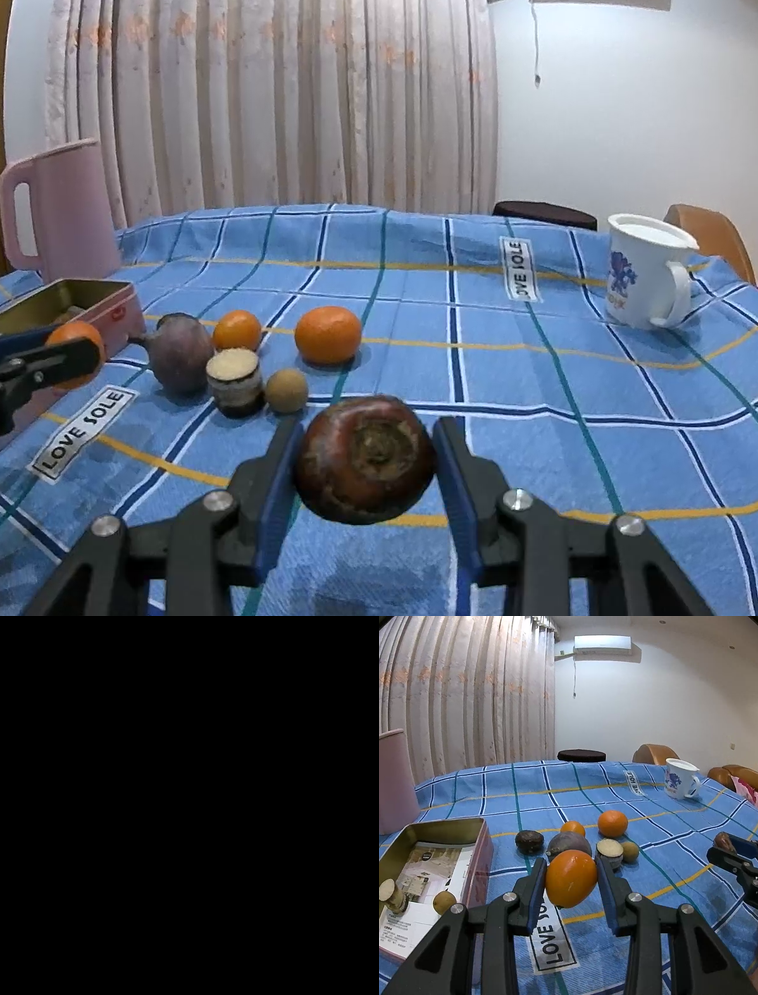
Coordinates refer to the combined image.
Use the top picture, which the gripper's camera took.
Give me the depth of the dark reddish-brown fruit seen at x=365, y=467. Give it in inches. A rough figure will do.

about 4 inches

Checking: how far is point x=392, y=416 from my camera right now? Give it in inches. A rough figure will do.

about 4 inches

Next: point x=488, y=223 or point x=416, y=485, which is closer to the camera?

point x=416, y=485

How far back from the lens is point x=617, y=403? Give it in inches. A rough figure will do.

about 8 inches

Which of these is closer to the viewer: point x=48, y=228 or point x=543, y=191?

point x=48, y=228

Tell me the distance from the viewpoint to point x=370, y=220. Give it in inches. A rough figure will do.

about 18 inches

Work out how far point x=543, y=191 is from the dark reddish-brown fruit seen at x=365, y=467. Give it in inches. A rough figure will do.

about 105 inches

